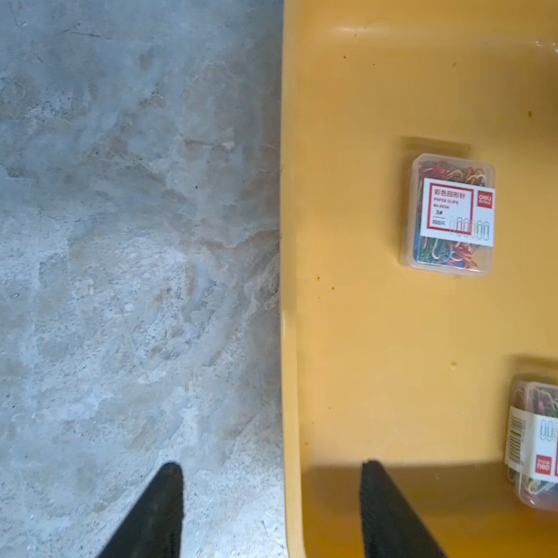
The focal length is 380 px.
What's the approach distance from the fingertips to the yellow tray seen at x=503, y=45?
=> 25.7 centimeters
Determine if the yellow tray is positioned left of the end effector. Return a boolean.
=> False
Vertically, in the gripper's view, how far is the yellow tray from the jaws' center line?
=> Up 9.6 centimeters
